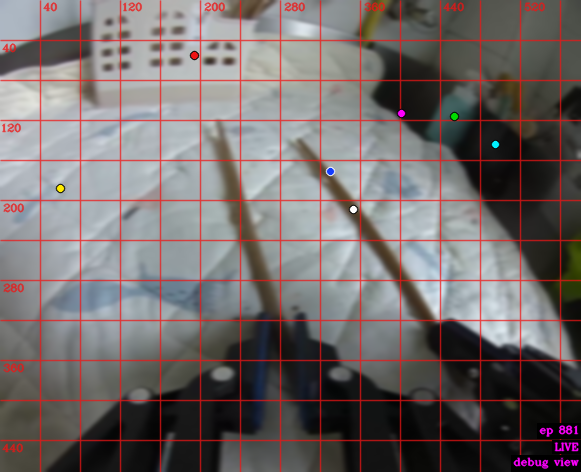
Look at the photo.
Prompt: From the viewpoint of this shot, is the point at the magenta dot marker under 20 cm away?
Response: Nope.

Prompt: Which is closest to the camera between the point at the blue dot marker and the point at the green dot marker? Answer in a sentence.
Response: The nearer to the camera, of the point at the blue dot marker and the point at the green dot marker, is the point at the blue dot marker.

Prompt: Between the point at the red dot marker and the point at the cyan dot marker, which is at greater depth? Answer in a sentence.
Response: In terms of distance to the camera, between the point at the red dot marker and the point at the cyan dot marker the larger belongs to the point at the cyan dot marker.

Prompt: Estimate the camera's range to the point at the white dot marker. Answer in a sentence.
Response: From the viewpoint of this photo, the point at the white dot marker is 19.4 cm away.

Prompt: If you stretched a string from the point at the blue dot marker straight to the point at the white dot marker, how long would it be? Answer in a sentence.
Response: The point at the white dot marker lies at a distance from the point at the blue dot marker of about 4.4 cm.

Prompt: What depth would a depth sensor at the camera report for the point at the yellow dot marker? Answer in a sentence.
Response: Measured from the camera, the point at the yellow dot marker is 14.7 cm away.

